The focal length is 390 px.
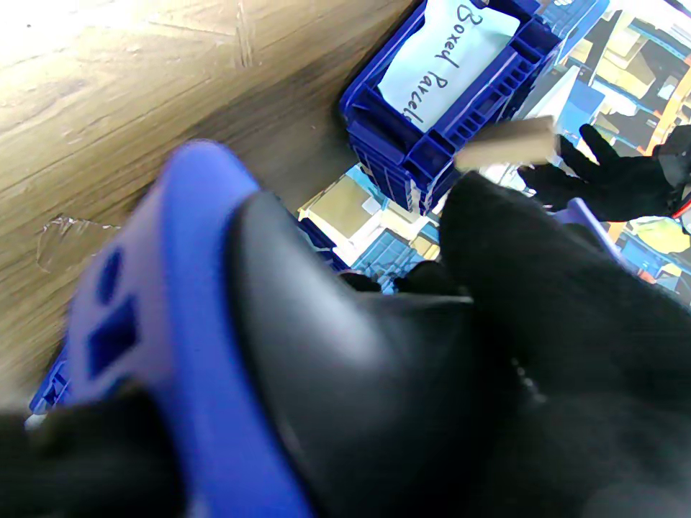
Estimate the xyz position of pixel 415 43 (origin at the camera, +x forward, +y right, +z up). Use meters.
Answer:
(0.418, 0.073, 0.227)

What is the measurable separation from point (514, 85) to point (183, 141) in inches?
12.93

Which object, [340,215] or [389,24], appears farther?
[340,215]

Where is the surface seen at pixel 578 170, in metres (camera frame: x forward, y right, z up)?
(0.510, 0.288, 0.110)

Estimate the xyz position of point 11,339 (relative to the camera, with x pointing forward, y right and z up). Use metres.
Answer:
(0.297, -0.271, -0.065)

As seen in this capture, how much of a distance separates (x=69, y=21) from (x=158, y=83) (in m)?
0.07

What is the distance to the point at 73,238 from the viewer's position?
0.27m

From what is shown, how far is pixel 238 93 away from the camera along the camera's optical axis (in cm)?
30.3

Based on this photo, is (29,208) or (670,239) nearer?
(29,208)

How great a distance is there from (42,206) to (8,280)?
0.217 feet

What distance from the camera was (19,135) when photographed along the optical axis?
189mm

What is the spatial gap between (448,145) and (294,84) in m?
0.17

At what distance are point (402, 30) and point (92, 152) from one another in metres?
0.34

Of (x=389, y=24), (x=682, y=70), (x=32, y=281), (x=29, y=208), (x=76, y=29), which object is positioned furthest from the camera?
(x=682, y=70)

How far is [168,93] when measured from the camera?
0.812 feet

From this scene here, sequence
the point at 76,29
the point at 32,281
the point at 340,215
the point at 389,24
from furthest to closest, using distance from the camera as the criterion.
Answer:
1. the point at 340,215
2. the point at 389,24
3. the point at 32,281
4. the point at 76,29

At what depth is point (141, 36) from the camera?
20.4 cm

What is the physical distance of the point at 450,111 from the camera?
0.40m

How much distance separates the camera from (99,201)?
26.6 cm

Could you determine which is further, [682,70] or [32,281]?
[682,70]

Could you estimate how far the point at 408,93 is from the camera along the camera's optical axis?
425 mm

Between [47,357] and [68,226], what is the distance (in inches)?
7.15

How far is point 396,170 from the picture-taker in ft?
1.40
